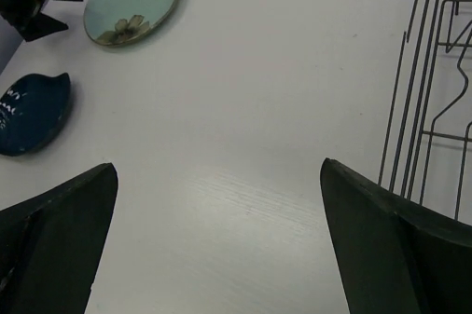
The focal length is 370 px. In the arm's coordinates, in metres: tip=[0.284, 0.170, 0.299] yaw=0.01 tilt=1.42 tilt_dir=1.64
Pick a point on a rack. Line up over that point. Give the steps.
Rack: pixel (463, 33)
Spot straight below the gripper: (326, 270)
Error right in the image: about 0.189 m
Error up in the image: about 0.238 m
Image right, in the arm's axes = (cos(yaw), sin(yaw)) = (cos(0.01), sin(0.01)) = (1.000, 0.010)
Image up, in the arm's axes = (-sin(yaw), cos(yaw)) = (-0.010, 1.000)
Move = error right * image right + error up * image up = 0.189 * (1.000, 0.010) + 0.238 * (-0.010, 1.000) = (0.187, 0.240) m
Target = tip + move = (0.284, 0.170) + (0.187, 0.240) = (0.471, 0.410) m
Distance to move = sqrt(0.187^2 + 0.240^2) = 0.304 m
Lined up before the move (within 0.02 m)? 0.304 >= 0.02, so no
